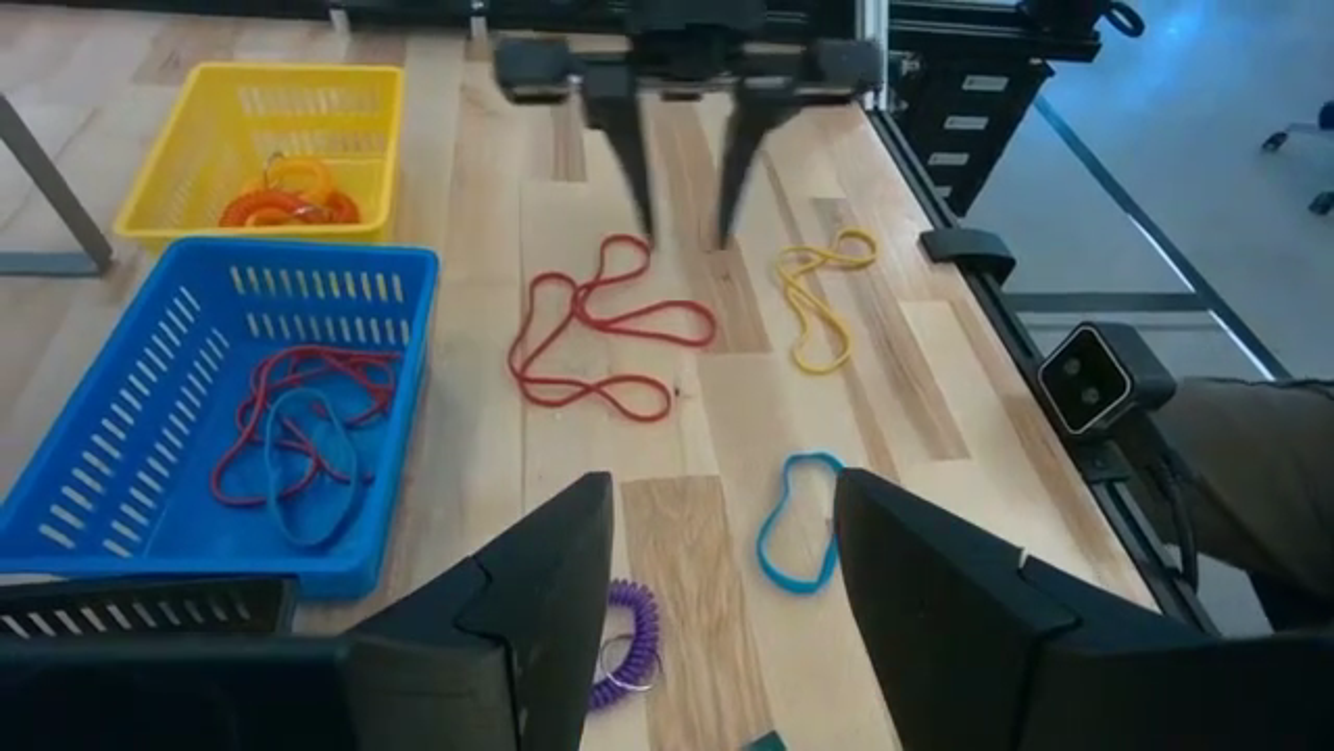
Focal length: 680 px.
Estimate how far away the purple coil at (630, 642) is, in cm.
24.2
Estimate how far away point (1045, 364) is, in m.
0.355
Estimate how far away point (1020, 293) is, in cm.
174.5
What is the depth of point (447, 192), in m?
0.422
